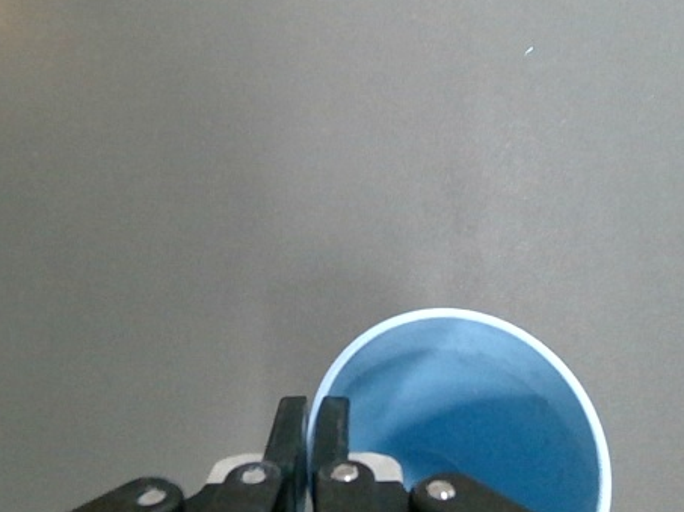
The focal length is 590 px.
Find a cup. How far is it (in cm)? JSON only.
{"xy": [450, 390], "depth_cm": 19.3}
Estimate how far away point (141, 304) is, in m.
0.30
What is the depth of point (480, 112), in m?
0.35
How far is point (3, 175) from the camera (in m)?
0.33
